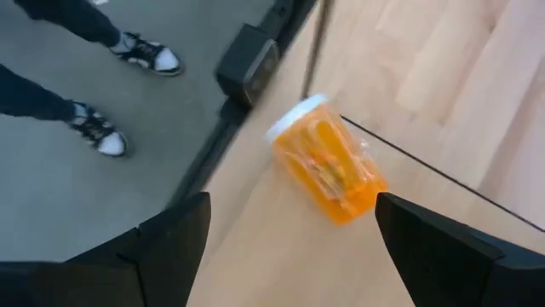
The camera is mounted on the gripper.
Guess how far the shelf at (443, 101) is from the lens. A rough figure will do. ~23 centimetres
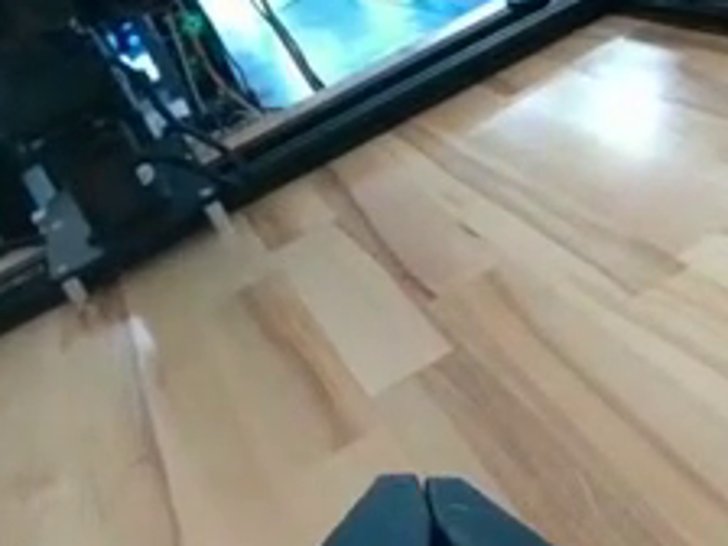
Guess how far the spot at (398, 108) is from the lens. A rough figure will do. ~75 centimetres
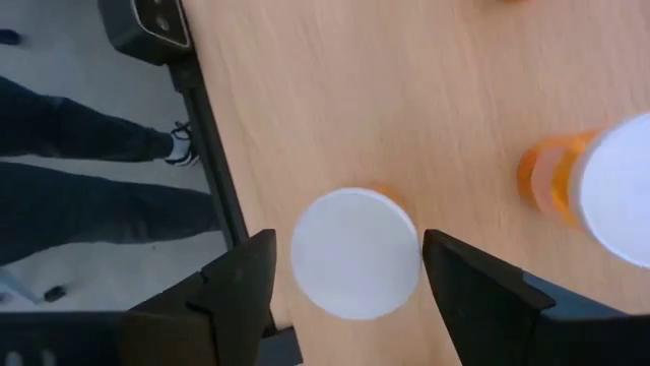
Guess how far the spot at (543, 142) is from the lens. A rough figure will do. ~14 centimetres
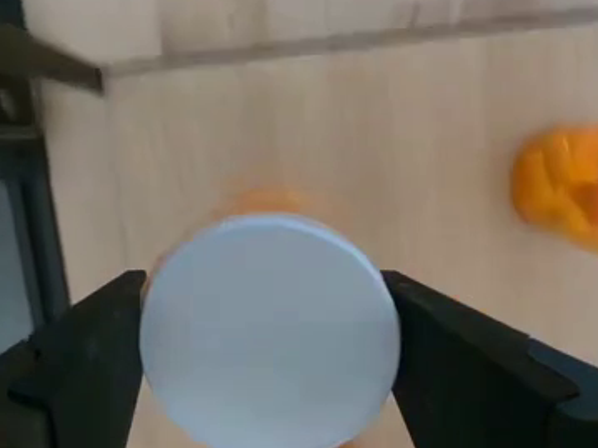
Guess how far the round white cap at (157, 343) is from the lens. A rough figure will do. ~9 centimetres
